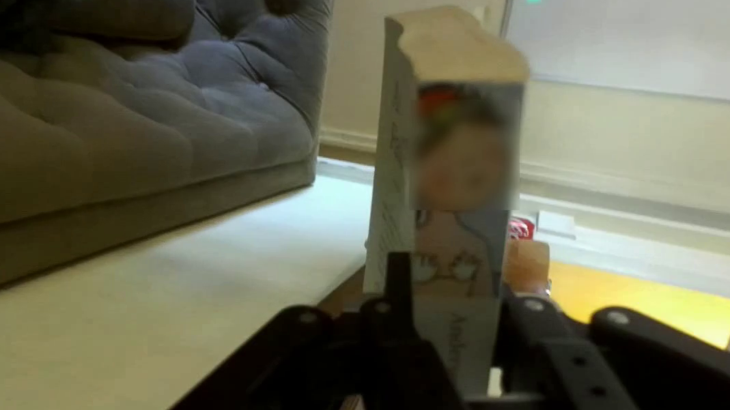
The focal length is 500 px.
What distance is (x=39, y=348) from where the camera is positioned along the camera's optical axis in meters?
0.420

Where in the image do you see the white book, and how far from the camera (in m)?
(453, 241), 0.122 m

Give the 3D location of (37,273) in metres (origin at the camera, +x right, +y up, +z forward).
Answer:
(-0.364, -0.076, 0.544)

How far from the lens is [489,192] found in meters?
0.118

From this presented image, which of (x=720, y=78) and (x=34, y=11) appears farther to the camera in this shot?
(x=720, y=78)

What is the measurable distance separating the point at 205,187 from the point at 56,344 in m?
0.361

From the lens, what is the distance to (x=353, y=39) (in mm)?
1881

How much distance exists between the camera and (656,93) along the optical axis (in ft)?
5.518

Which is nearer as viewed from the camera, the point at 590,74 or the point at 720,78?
the point at 720,78

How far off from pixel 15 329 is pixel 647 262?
1226 mm

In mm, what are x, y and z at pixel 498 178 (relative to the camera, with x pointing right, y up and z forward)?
(31, 6, 117)

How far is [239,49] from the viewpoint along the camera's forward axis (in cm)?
98.8

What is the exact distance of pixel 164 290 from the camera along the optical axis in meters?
0.551

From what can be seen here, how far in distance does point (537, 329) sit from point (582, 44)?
1925mm

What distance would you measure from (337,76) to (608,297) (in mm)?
1179

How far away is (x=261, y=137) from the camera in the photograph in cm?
86.1

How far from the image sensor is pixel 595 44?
1778 millimetres

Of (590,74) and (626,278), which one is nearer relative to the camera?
(626,278)
